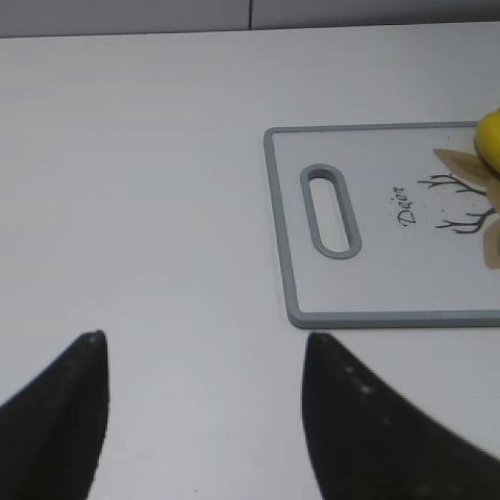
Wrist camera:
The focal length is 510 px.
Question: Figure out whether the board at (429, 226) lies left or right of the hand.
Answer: For the board at (429, 226), it's right.

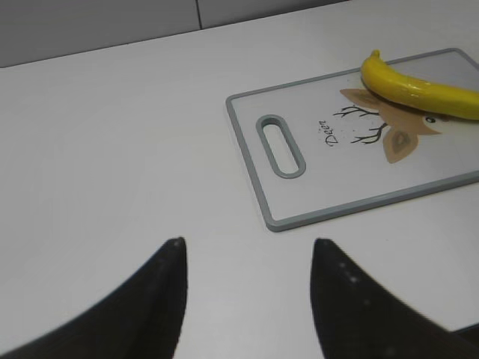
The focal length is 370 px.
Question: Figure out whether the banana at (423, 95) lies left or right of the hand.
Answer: For the banana at (423, 95), it's right.

